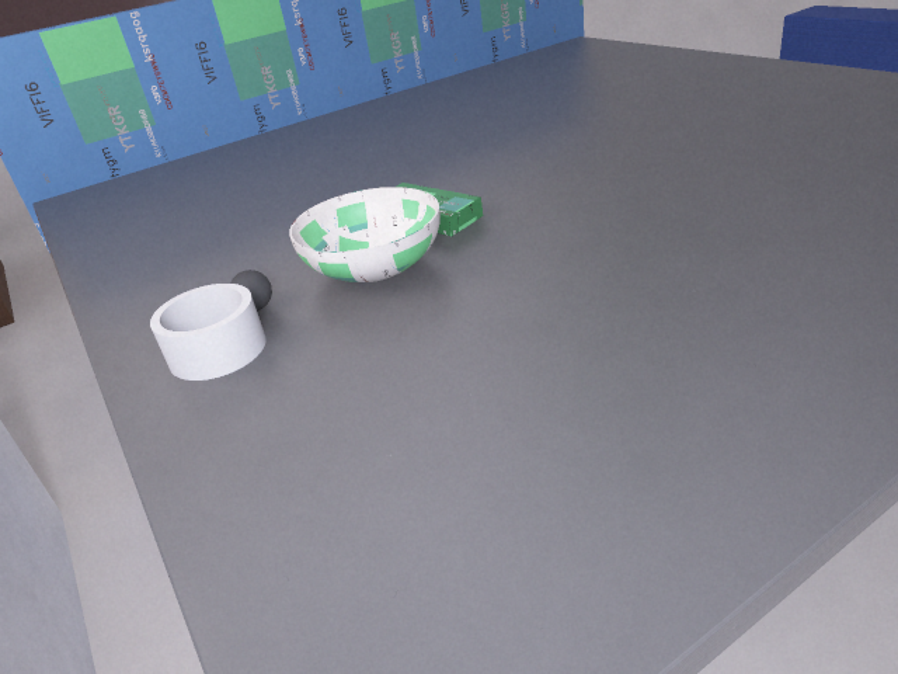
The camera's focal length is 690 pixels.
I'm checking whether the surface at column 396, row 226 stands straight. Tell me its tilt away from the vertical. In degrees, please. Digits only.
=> 47
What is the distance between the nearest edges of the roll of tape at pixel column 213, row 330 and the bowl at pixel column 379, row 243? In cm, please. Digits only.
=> 7.0
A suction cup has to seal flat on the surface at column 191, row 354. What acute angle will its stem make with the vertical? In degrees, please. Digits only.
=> 90
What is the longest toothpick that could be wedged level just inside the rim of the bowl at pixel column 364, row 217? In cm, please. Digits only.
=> 15.6
